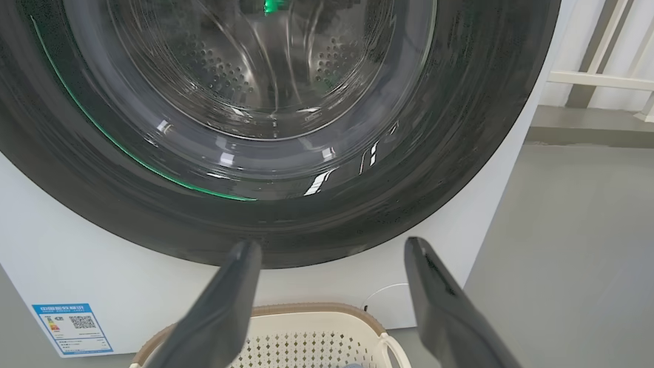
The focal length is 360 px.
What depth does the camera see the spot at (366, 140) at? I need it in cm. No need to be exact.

approx. 37 cm

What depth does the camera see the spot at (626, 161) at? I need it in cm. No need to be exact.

approx. 115 cm

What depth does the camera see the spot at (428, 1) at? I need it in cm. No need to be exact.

approx. 30 cm

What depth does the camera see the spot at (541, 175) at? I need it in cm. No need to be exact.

approx. 105 cm

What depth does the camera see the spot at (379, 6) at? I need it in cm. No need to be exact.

approx. 32 cm

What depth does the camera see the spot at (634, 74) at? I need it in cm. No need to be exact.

approx. 129 cm

